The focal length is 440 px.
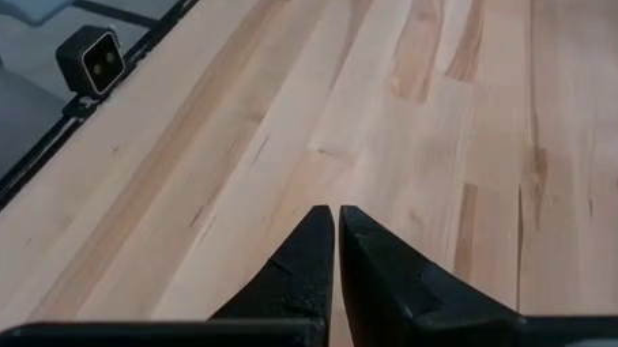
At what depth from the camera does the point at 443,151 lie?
383mm

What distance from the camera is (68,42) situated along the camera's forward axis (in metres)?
0.357

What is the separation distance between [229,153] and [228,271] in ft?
0.347

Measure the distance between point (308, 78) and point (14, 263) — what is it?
0.934 feet

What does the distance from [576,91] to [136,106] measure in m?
0.427

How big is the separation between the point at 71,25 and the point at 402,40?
1838mm

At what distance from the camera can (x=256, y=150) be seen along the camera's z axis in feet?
1.211

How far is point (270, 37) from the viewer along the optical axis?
0.470 m

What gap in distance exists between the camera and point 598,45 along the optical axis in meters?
0.502

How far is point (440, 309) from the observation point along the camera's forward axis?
6.2cm

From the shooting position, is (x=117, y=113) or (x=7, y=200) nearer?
(x=7, y=200)

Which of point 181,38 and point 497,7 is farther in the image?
point 497,7

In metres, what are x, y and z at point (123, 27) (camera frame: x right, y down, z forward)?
(-0.796, -0.623, 1.862)

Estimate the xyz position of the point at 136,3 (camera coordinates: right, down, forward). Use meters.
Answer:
(-0.792, -0.782, 1.997)

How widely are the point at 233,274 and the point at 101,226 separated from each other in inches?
4.04

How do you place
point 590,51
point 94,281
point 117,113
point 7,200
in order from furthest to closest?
point 590,51
point 117,113
point 7,200
point 94,281

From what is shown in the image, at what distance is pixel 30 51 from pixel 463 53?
1.827 meters

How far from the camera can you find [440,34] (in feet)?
1.623

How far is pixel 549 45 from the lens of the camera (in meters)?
0.494

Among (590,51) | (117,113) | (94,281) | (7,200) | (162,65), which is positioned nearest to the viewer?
(94,281)

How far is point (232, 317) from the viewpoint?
0.061m

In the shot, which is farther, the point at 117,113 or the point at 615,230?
the point at 117,113

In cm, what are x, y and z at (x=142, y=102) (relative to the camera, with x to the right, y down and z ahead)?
(-15.0, -6.4, 39.5)
